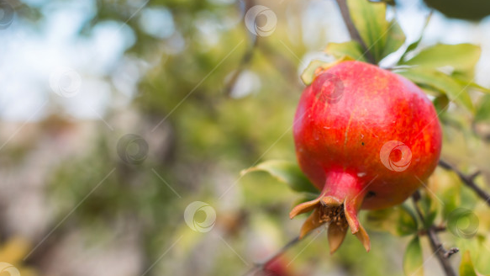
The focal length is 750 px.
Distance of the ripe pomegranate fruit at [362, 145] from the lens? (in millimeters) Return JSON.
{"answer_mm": 334}

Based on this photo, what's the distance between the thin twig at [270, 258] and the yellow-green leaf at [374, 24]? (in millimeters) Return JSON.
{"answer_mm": 131}

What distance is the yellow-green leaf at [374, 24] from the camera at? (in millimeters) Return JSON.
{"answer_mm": 381}

